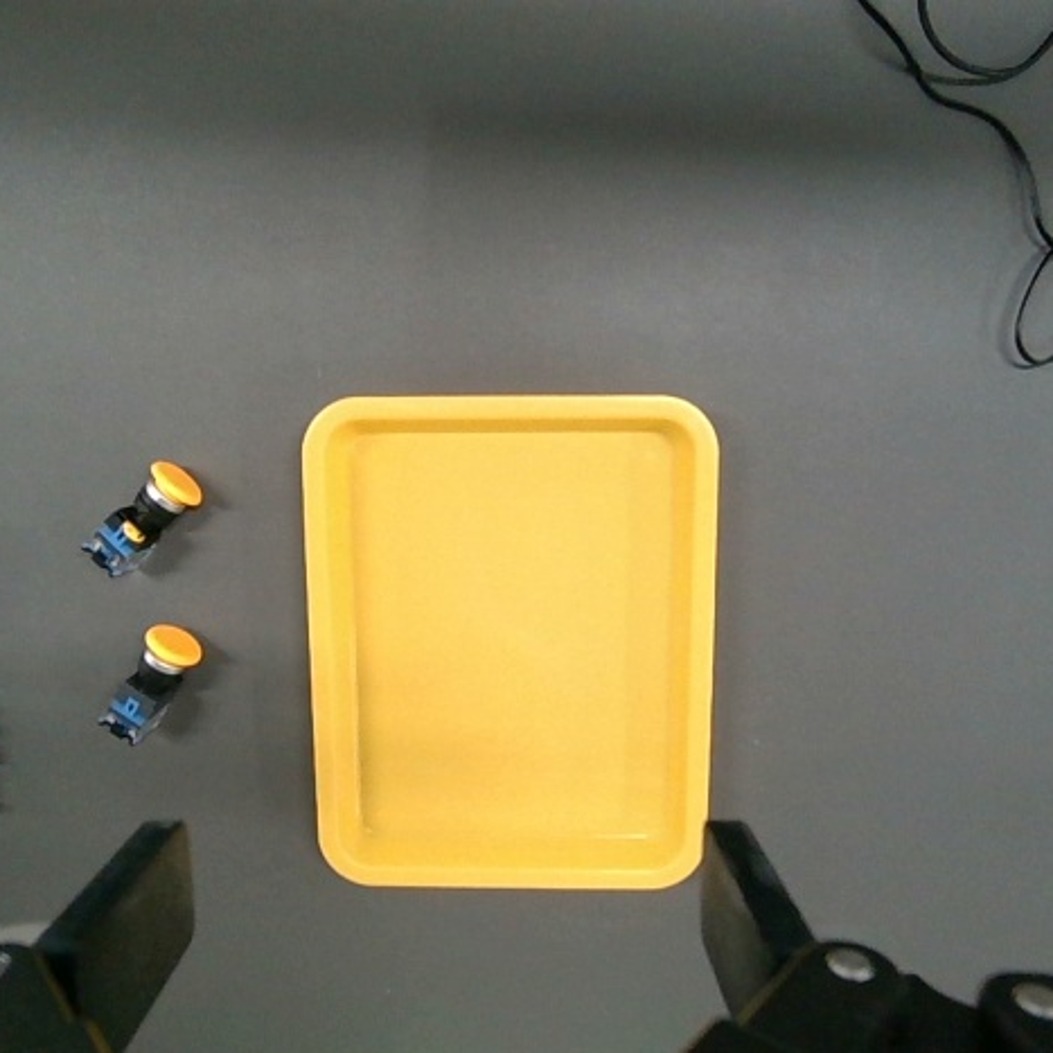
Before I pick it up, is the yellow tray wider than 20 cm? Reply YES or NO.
YES
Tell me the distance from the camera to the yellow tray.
Looks like 59.6 cm.
